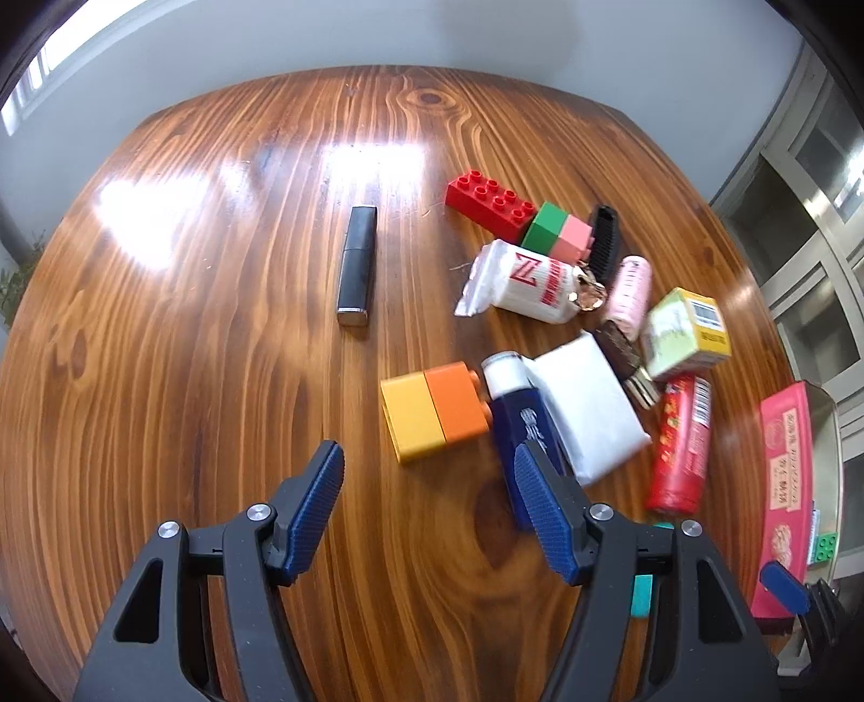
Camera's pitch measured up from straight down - 27°
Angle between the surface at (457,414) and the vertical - 89°
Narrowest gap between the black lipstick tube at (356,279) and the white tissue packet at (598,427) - 84 millimetres
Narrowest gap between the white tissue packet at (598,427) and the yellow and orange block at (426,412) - 36 millimetres
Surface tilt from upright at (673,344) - 0°
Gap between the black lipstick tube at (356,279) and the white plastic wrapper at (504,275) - 48 millimetres
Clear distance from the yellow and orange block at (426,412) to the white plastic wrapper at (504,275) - 43 millimetres
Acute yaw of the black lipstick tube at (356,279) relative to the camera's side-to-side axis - 88°
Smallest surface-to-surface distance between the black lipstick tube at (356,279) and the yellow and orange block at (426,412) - 44 millimetres
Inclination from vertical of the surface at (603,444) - 85°
